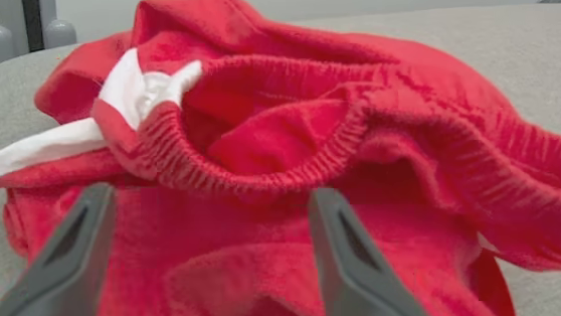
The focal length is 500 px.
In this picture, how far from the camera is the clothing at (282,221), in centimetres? 15.8 centimetres
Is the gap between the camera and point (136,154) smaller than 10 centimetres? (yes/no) No
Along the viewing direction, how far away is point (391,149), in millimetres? 145 millimetres
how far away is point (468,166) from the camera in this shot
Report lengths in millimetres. 143 millimetres
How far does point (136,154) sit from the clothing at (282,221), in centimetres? 5.2 centimetres
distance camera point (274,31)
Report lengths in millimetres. 193 millimetres
